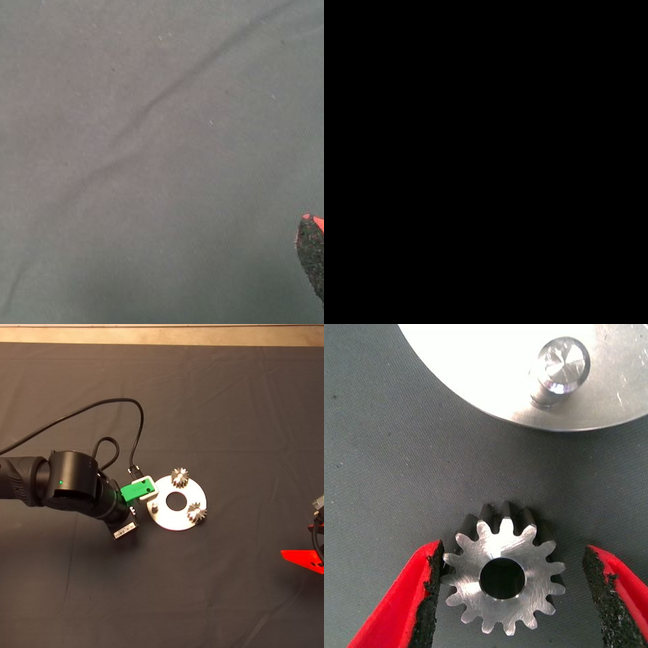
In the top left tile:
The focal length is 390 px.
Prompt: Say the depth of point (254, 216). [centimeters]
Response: 19.3 cm

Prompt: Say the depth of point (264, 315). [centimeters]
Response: 19.2 cm

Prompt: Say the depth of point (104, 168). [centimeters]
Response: 19.3 cm

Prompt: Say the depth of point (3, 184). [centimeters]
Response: 19.2 cm

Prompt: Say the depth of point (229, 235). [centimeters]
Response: 19.3 cm

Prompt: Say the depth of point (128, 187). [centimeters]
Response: 19.3 cm

